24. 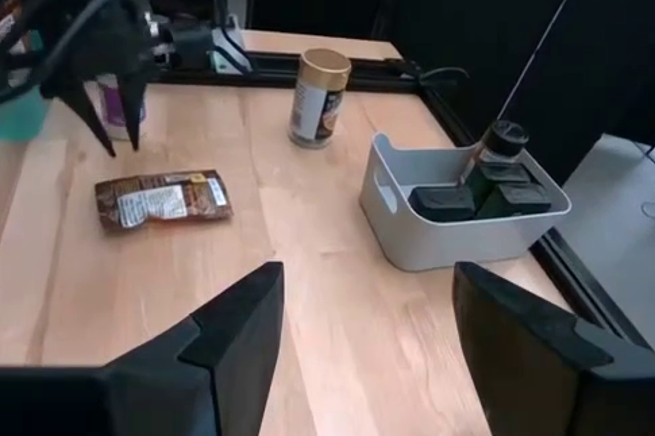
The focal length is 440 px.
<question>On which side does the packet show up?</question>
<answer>left</answer>
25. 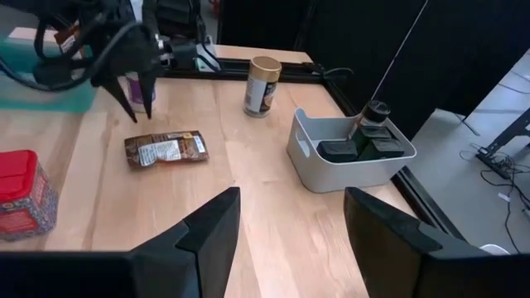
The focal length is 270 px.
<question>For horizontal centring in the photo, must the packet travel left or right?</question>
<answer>right</answer>
